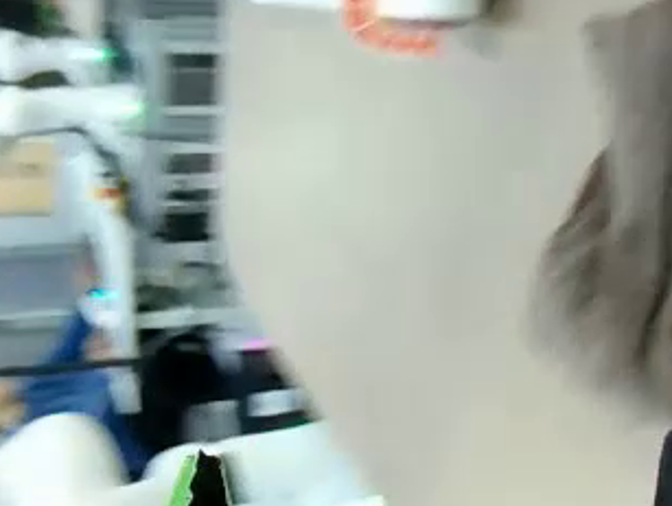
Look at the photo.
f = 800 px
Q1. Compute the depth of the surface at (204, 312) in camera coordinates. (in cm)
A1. About 237.5 cm

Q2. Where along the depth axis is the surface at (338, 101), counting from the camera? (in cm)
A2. About 54.3 cm

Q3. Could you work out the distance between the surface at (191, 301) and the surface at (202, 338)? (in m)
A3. About 0.185 m

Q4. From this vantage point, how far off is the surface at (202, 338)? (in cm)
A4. About 253.1 cm

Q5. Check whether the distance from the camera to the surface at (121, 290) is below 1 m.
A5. No

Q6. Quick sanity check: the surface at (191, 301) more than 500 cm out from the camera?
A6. No

